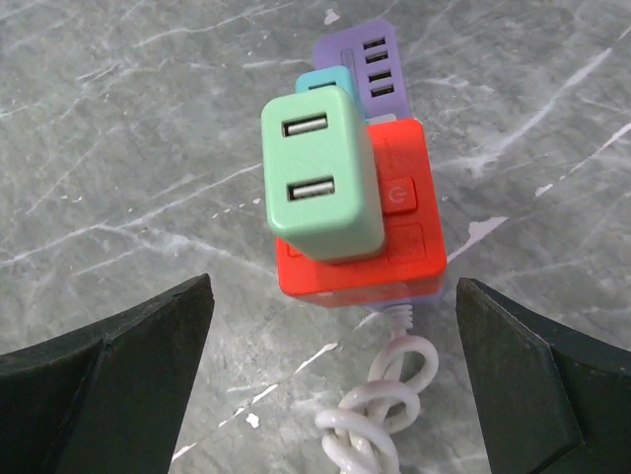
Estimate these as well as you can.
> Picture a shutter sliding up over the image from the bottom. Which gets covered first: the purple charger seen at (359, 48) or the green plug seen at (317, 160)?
the green plug
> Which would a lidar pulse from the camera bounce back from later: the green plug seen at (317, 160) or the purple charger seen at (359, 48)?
the purple charger
